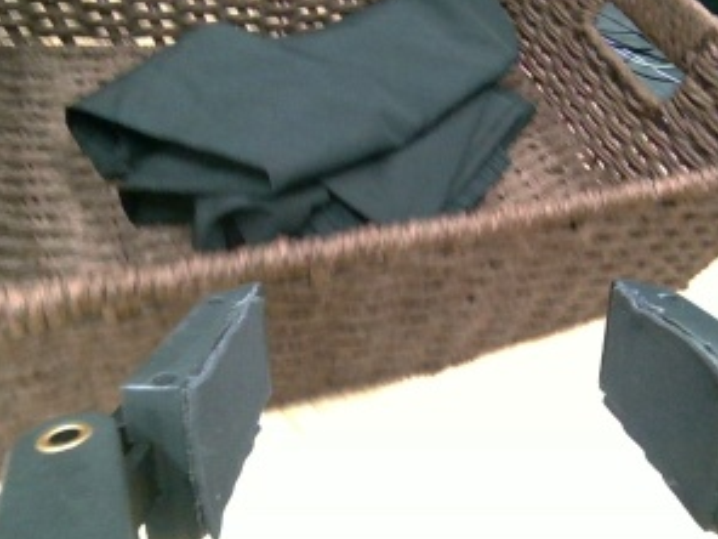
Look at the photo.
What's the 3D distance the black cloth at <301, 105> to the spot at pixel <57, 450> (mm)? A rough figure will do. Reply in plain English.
I get 236 millimetres.

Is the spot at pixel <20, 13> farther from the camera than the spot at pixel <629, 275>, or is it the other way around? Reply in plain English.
The spot at pixel <20, 13> is more distant.

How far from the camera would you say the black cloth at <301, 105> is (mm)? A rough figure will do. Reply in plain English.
Close to 274 millimetres.

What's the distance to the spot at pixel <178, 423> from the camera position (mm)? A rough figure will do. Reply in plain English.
Maybe 68 millimetres.

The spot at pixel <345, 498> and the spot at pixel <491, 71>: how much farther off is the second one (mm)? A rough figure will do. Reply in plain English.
My estimate is 104 millimetres.

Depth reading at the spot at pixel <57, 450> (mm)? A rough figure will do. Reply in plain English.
Approximately 63 millimetres.

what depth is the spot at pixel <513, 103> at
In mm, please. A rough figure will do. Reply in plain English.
The depth is 352 millimetres.

